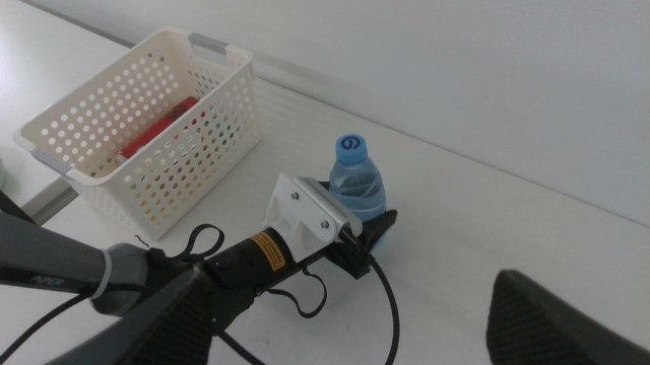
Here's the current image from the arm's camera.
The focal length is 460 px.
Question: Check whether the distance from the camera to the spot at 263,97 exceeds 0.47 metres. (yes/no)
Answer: yes

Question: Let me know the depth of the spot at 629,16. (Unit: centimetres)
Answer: 40.5 centimetres

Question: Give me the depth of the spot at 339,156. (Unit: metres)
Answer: 0.446 metres

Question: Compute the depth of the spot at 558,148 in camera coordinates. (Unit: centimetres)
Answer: 54.8 centimetres

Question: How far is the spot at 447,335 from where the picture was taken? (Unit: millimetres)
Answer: 490 millimetres

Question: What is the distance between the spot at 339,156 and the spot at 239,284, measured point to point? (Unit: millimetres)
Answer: 152 millimetres

